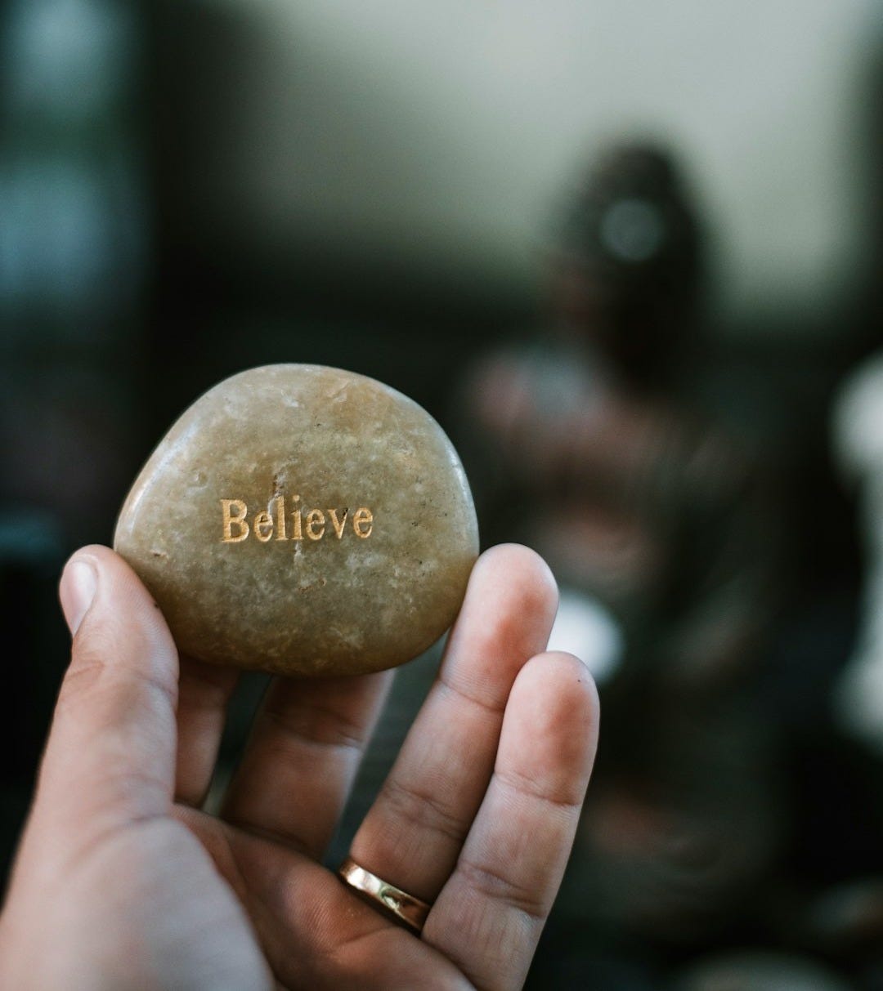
How far off is point (274,661) from whoever took this picture? Give it in centimeters. No need to be exact. Number only.
31
Tell me the distance from the viewpoint to the gold ring. Give it in centimeters. No need to be exact. Number only.
31
Find the depth of the brown stone at (302,525). Give it in centimeters. No need to be exact. Number only.
31
depth of point (540,819)
Give it in centimeters. No need to be exact. Number only.
30
From the camera, how far is point (446,578)? Give it in centimeters. No need to be exact. Number only.
31
